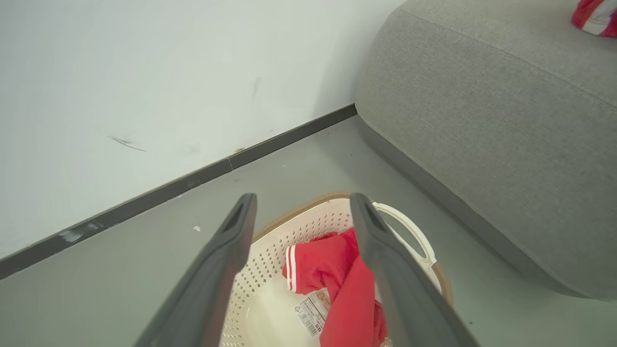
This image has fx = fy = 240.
Which is nearer in depth, the surface at (161, 184) or the red garment at (338, 275)? Answer in a sentence.
Answer: That's the red garment at (338, 275).
What's the camera depth reading for the surface at (558, 276)? Tell me briefly.
Answer: Roughly 31.3 centimeters from the viewpoint.
Along the viewing direction, how far away is the surface at (298, 235)? Tell me briefly.
Answer: Close to 37.9 centimeters.
In terms of distance to the camera, which is greater: the surface at (241, 60) or the surface at (390, 164)? Answer in a sentence.
Answer: The surface at (390, 164) is farther.
Estimate the true distance between the red garment at (338, 275) and the surface at (161, 184). Tell me briefly.
Answer: roughly 41.2 centimeters
